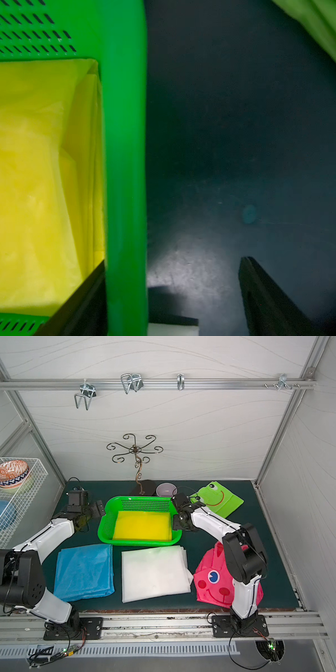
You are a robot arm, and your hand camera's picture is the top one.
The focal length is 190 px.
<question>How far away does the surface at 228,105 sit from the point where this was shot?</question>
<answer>16cm</answer>
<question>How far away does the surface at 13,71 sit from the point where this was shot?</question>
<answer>14cm</answer>
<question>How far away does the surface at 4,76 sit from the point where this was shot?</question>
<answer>14cm</answer>
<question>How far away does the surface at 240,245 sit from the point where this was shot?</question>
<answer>16cm</answer>
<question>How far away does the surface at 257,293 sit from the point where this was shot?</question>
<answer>7cm</answer>
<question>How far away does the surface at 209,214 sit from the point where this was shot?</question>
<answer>16cm</answer>
